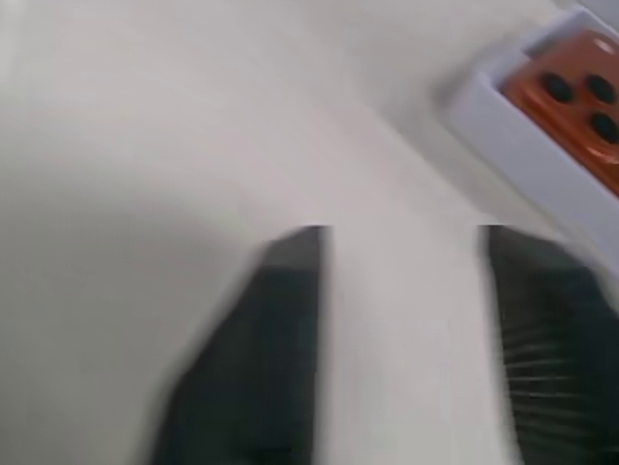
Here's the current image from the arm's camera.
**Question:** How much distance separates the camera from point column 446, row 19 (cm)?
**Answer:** 23.7

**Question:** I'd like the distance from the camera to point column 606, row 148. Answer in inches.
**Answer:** 7.4

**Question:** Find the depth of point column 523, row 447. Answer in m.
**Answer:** 0.079

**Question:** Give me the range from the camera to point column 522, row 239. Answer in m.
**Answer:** 0.089

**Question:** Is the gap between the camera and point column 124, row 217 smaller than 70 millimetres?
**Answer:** Nope

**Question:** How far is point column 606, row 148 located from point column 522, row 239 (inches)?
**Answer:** 4.7

